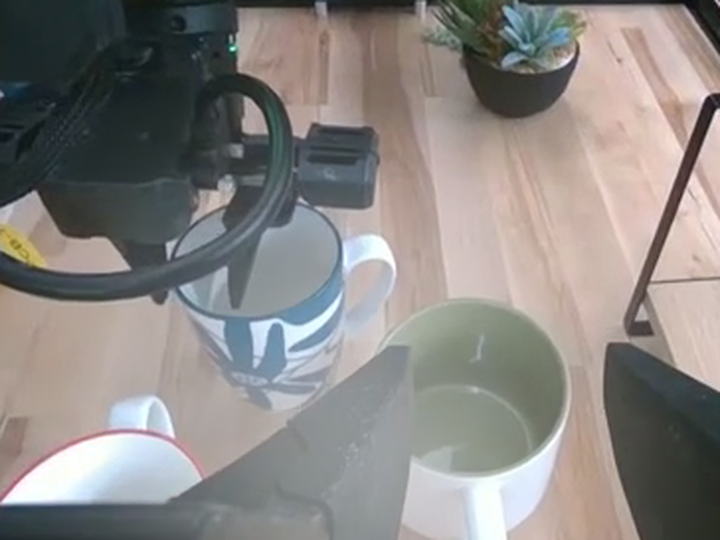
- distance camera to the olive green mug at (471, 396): 38 centimetres
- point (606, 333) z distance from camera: 41 centimetres
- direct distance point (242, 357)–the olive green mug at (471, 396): 14 centimetres
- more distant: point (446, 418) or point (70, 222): Point (446, 418)
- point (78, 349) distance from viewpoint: 43 centimetres
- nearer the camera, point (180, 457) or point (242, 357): Point (180, 457)
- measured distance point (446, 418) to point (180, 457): 16 centimetres
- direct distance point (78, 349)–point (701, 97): 57 centimetres
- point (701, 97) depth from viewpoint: 58 centimetres
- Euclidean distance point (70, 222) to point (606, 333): 32 centimetres
